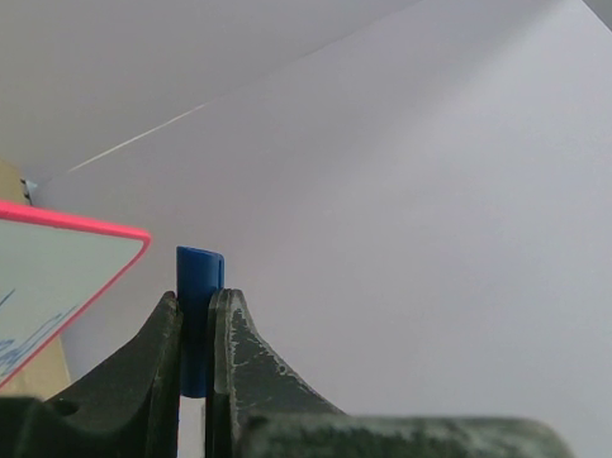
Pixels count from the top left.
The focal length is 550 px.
Which is farther away in this picture, the point at 281,167 or the point at 565,402? Reply in plain English.
The point at 281,167 is the more distant one.
Which is farther away in this picture, the point at 317,70 or the point at 439,410? Reply in plain English.
The point at 317,70 is the more distant one.
Which is farther away in this picture, the point at 275,234 or the point at 172,333? Reply in plain English.
The point at 275,234 is the more distant one.
What's the z-distance of the point at 366,124 from the camera, in inches? Roughly is fine. Reply in plain English.
34 inches from the camera.
